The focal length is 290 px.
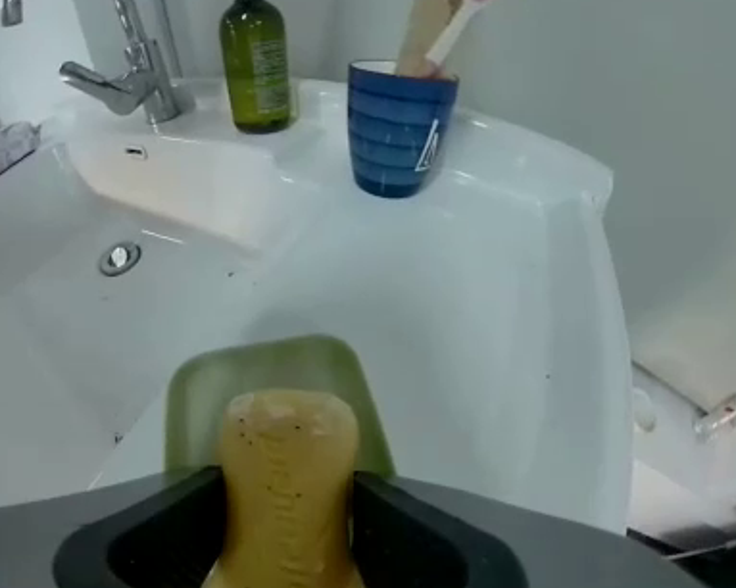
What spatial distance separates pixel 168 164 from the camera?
292 mm

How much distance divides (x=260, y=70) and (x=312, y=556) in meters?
0.337

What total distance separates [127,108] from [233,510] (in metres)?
0.429

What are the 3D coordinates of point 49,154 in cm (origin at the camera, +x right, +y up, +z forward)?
(-52.3, 27.8, 29.5)

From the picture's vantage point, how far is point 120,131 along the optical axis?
0.294m

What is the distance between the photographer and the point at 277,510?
0.220ft

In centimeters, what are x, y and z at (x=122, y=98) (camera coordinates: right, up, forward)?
(-27.0, 25.1, 23.8)

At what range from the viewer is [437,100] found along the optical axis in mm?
199

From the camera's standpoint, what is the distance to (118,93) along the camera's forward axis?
23.0 cm

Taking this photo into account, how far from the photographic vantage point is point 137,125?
297mm

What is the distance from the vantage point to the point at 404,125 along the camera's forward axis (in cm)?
20.9

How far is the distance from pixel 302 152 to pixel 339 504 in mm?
293

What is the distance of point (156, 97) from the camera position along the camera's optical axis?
27.4 cm

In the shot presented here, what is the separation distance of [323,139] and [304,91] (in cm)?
6.1

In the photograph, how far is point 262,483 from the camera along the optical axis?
0.071 metres

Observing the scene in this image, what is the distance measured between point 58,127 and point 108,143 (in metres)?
0.259

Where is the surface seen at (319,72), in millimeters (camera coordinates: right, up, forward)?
(-59, 374, 435)
